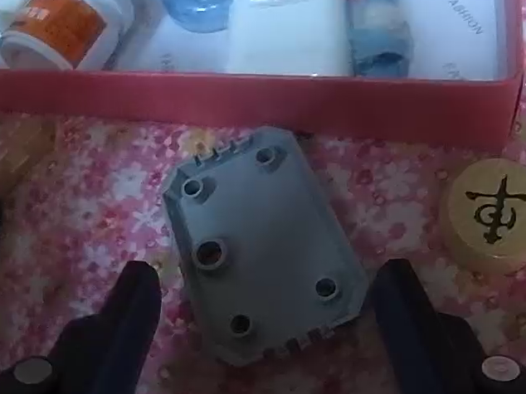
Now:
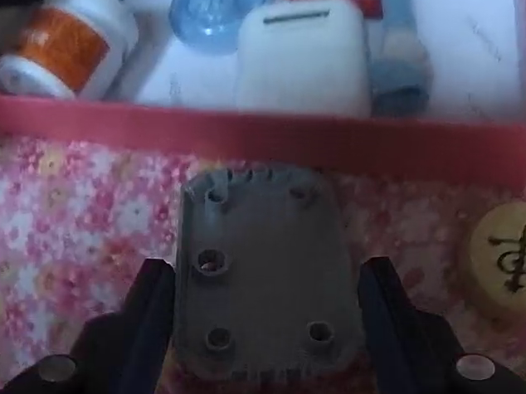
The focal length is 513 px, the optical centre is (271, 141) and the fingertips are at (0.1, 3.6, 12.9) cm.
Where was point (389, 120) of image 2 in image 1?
[368, 83]
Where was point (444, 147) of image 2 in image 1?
[421, 108]
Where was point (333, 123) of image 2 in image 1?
[315, 86]
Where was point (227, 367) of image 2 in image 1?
[217, 314]
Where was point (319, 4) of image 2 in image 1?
out of view
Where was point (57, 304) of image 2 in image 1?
[53, 267]
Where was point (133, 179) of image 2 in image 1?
[127, 148]
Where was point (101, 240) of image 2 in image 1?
[96, 206]
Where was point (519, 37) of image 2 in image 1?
[497, 11]
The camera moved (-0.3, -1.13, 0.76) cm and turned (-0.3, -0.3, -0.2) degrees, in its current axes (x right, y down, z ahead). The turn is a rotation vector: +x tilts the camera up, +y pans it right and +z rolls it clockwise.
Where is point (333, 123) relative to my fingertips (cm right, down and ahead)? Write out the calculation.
Match in image 1: (315, 86)
Lens distortion: small
With the camera's turn undone = (315, 86) rotated by (0.3, 0.3, 0.2) degrees = (318, 83)
Disparity in y = 83 − 123 = -40 px
Pixels from centre = 83 − 141 = -58 px
Depth = (focal length × move down − pixels from centre × move ahead) ÷ disparity = (513 × (-1.13) − (-58) × 0.76) ÷ (-40) = (-579.69 − (-44.08)) ÷ (-40) = -535.61 ÷ (-40) = 13.4 cm
Right of the camera = (x − centre x) × depth ÷ focal length = (333 − 271) × 13.4 ÷ 513 = 1.6 cm
Down from the camera = (y − centre y) × depth ÷ focal length = (123 − 141) × 13.4 ÷ 513 = -0.5 cm
From the fingertips = (right, down, depth) − fingertips = (1.6, -0.5, 13.4) − (0.1, 3.6, 12.9) = (1.5, -4.1, 0.5) cm
Between the fingers? no
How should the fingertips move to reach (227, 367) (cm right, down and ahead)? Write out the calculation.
Match in image 1: (217, 314)
Lens distortion: too large to triangulate
Depth ≈ 11.4 cm
Right of the camera ≈ -1.0 cm
Down from the camera ≈ 5.4 cm
From the fingertips = (right, down, depth) − fingertips = (-1.0, 5.4, 11.4) − (0.1, 3.6, 12.9) = (-1.1, 1.8, -1.5) cm
Between the fingers? maybe
